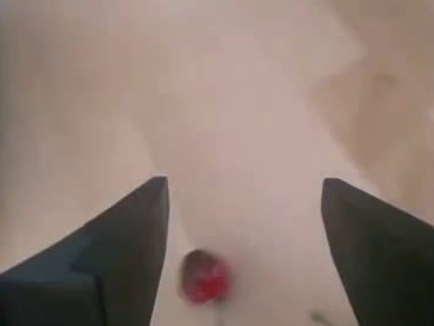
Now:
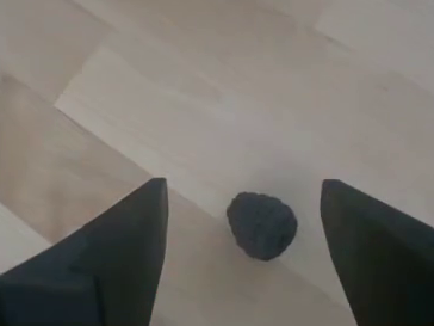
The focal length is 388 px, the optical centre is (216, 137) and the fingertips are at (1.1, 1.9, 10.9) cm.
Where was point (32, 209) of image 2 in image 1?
[385, 182]
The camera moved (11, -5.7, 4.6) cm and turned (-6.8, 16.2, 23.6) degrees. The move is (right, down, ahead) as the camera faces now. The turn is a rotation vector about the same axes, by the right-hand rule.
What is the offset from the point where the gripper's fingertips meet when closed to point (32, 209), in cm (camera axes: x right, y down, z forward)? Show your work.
Match in image 1: (385, 182)
Lens distortion: small
Corrected for the turn = (385, 182) rotated by (6.8, -16.2, -23.6) degrees = (263, 90)
Parallax in x = 263 - 32 = 231 px
Pixels from centre = 263 - 216 = 47 px
Depth = (focal length · move right - pixels from centre · move ahead) / parallax = (388 · 11 - 47 · 4.6) / 231 = (4268 - 216.2) / 231 = 4051.8 / 231 = 17.5 cm
Right of the camera = (x - centre x) · depth / focal length = (32 - 216) · 17.5 / 388 = -8.3 cm
Down from the camera = (y - centre y) · depth / focal length = (209 - 137) · 17.5 / 388 = 3.2 cm
Offset = (right, down, depth) - fingertips = (-8.3, 3.2, 17.5) - (1.1, 1.9, 10.9) = (-9.4, 1.3, 6.6) cm
Between the fingers? no
